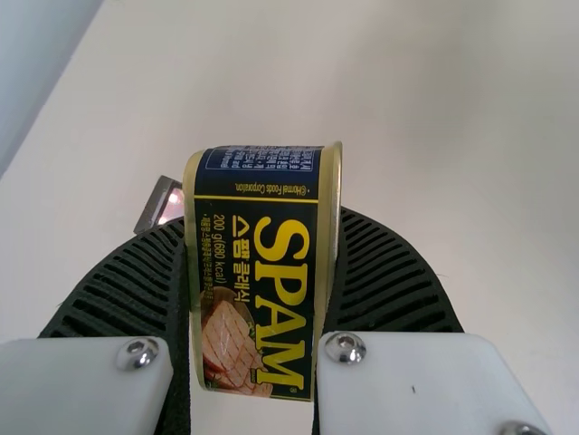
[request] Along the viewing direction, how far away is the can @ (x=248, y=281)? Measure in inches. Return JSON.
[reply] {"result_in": 4.3}
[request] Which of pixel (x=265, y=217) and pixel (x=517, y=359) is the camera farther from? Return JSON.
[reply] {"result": "pixel (x=517, y=359)"}
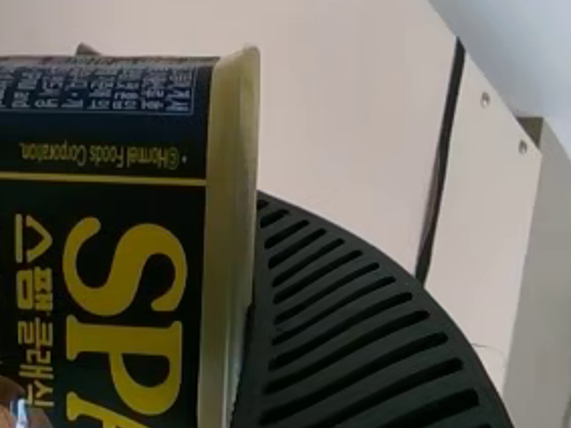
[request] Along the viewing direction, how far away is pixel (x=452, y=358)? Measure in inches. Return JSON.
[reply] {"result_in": 3.8}
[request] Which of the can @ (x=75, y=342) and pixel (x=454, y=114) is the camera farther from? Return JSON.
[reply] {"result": "pixel (x=454, y=114)"}
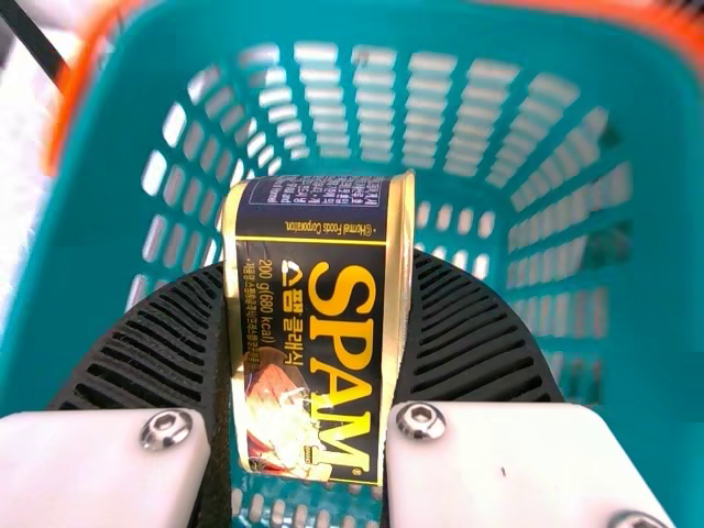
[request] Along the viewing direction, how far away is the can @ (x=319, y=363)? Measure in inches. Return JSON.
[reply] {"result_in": 4.4}
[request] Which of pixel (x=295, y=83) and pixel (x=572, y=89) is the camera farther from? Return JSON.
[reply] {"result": "pixel (x=295, y=83)"}
